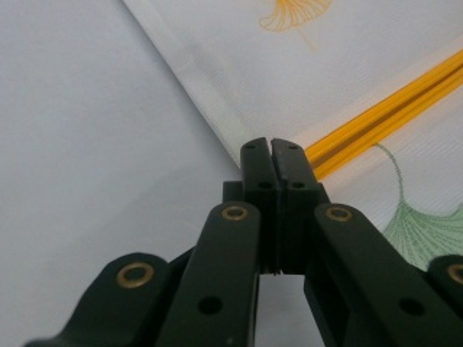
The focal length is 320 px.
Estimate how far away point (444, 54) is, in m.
0.16
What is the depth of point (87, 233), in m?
0.12
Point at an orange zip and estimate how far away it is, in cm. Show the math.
Pixel: (404, 93)
Edges: (424, 72), (440, 98)
Span in the image = √((440 - 424)² + (98 - 72)²) = 31 px
Real span ≈ 1.5 cm
Depth = focal length · real span / span in the image = 320 · 1.5 / 31 = 15.5 cm
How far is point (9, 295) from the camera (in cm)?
11.5
